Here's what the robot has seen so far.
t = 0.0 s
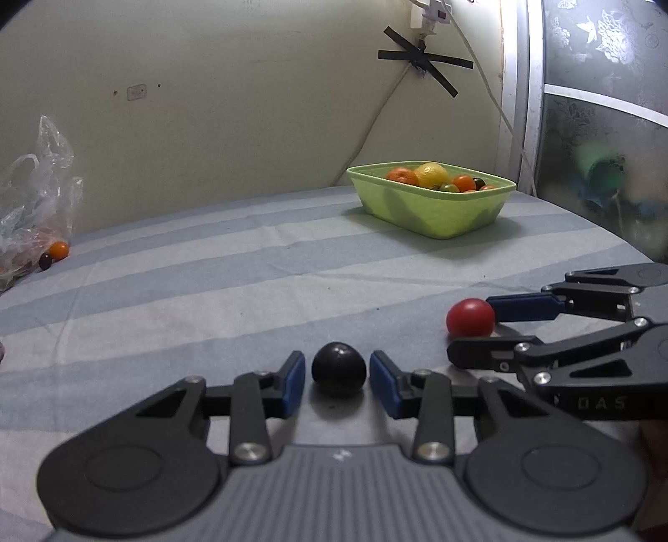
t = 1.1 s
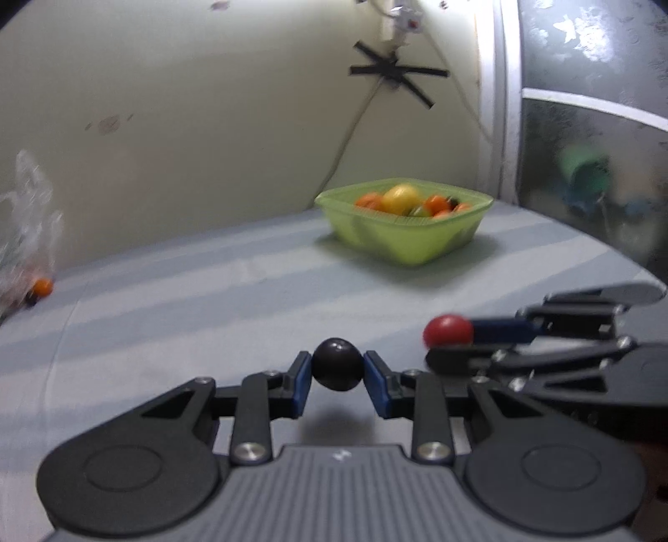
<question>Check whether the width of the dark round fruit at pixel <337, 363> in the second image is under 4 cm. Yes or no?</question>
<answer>yes</answer>
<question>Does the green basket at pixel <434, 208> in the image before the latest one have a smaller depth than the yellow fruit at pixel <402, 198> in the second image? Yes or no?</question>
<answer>yes</answer>
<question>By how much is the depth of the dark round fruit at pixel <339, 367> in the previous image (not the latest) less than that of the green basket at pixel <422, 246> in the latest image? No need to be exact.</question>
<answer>14 cm</answer>
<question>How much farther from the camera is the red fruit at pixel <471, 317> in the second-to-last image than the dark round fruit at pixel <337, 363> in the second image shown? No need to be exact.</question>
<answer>3 cm</answer>
